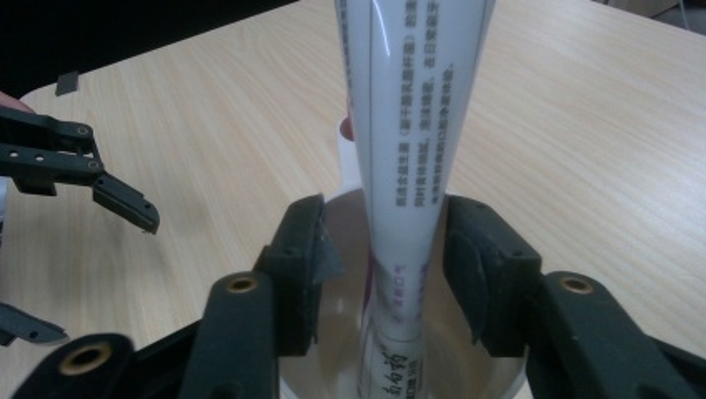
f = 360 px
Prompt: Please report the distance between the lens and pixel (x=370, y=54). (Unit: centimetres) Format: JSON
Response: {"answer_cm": 6.2}

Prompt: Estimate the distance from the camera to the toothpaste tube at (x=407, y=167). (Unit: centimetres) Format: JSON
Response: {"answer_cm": 6.8}

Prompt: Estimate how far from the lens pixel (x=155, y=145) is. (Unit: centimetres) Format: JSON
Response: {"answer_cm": 31.1}

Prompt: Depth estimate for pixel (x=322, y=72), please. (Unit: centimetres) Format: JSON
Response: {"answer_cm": 35.9}

